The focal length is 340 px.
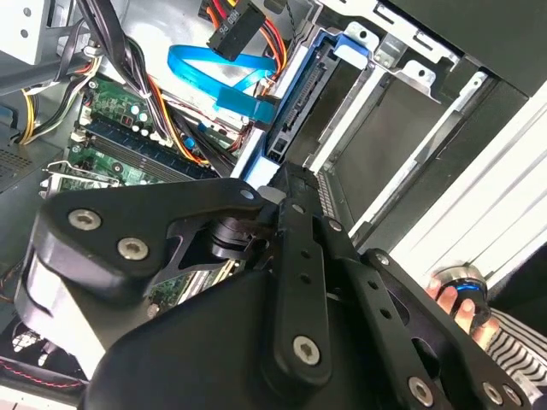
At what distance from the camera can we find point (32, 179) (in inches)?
12.37

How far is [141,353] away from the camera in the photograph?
2.20 inches

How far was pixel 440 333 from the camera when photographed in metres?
0.096

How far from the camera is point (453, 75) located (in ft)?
0.526

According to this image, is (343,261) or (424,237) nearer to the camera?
(343,261)

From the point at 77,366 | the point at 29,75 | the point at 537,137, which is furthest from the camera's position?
the point at 537,137

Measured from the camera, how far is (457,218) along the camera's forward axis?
0.400 metres

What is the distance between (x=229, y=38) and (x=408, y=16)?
0.256ft

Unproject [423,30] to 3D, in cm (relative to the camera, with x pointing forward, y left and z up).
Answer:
(14.9, -6.7, 7.7)

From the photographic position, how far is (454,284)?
0.422 meters

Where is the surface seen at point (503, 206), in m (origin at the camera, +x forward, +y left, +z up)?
(0.389, -0.269, -0.003)

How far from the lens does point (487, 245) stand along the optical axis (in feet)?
1.369

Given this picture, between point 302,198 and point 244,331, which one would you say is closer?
point 244,331

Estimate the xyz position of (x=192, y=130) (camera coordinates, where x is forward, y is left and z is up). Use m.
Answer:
(0.281, 0.065, 0.061)

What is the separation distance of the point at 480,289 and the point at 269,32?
394 millimetres

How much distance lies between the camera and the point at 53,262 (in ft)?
0.215

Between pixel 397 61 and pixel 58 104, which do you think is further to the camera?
pixel 58 104

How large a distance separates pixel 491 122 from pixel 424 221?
25.8 centimetres

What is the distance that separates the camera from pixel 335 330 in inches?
3.20

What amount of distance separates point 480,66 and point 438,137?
37 millimetres

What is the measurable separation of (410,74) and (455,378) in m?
0.140

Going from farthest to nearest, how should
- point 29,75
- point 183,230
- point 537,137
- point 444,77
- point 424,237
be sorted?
point 424,237 → point 537,137 → point 29,75 → point 444,77 → point 183,230

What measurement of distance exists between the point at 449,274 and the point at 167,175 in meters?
0.365
